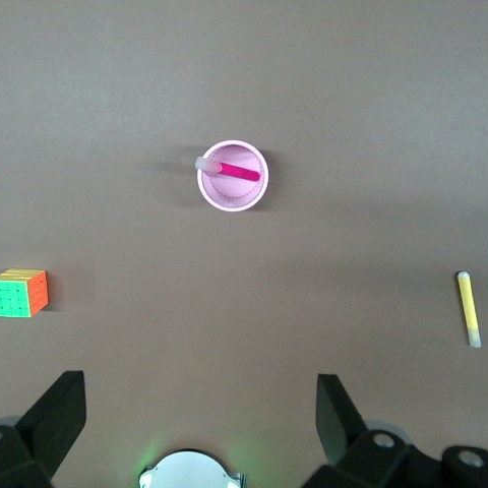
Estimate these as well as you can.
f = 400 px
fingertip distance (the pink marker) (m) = 0.374
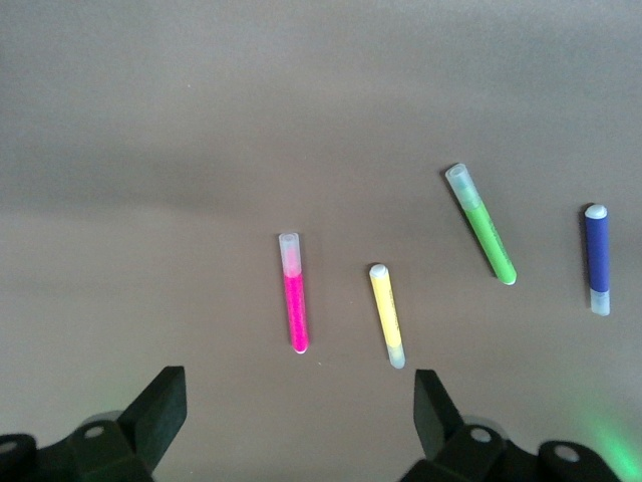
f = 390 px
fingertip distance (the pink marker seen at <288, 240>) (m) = 0.161
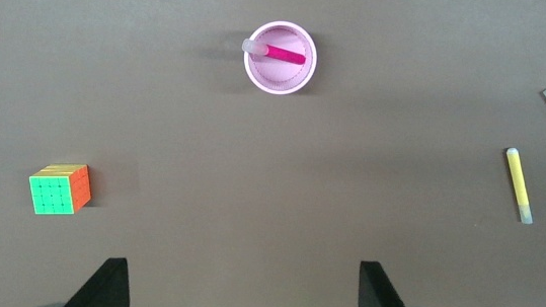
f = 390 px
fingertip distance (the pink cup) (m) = 0.447
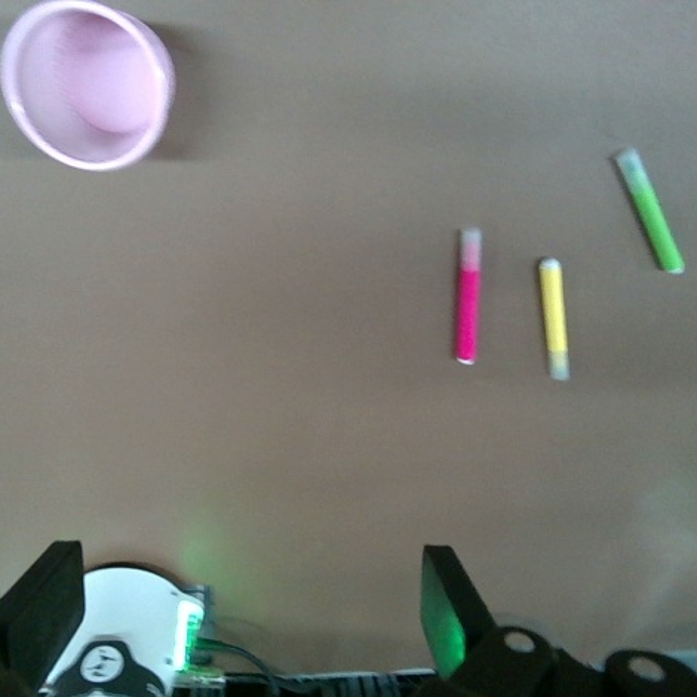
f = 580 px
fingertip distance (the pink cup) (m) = 0.381
